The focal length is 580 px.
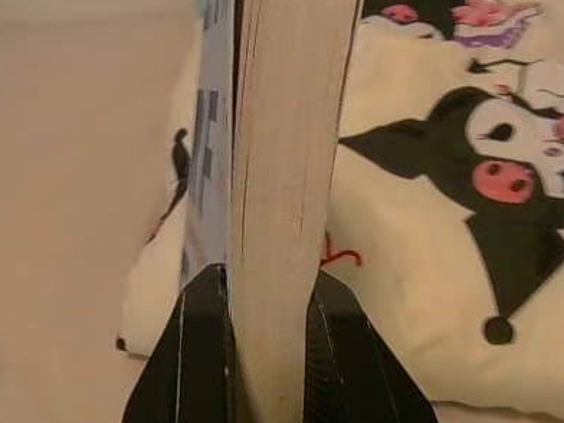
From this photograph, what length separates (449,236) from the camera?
0.42 m

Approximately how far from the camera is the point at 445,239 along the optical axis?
1.379 ft

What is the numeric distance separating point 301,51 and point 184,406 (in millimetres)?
47

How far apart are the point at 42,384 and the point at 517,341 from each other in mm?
347

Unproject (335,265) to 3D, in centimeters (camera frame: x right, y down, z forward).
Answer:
(3.5, 3.7, 40.7)

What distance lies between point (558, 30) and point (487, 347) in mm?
419

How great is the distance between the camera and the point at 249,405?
8.3cm

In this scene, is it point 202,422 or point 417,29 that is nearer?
point 202,422

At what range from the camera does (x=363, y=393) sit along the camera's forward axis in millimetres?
75

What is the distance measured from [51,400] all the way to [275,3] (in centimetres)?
44.5

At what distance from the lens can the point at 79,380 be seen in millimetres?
455

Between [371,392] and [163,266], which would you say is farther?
[163,266]

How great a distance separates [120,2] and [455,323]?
70.1 centimetres

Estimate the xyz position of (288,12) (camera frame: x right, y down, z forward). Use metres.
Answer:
(0.001, -0.026, 0.077)

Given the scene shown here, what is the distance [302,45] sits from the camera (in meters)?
0.08

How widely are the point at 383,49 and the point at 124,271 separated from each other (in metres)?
0.32

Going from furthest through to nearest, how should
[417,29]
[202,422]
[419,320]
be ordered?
[417,29] > [419,320] > [202,422]

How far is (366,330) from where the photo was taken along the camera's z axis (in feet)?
0.27

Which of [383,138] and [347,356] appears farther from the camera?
[383,138]

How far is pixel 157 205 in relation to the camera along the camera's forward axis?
57.8cm

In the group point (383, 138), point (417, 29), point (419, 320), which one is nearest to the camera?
point (419, 320)

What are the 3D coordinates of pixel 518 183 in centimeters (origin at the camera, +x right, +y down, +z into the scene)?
(16.7, -2.0, 44.3)

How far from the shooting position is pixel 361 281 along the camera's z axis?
1.325 feet
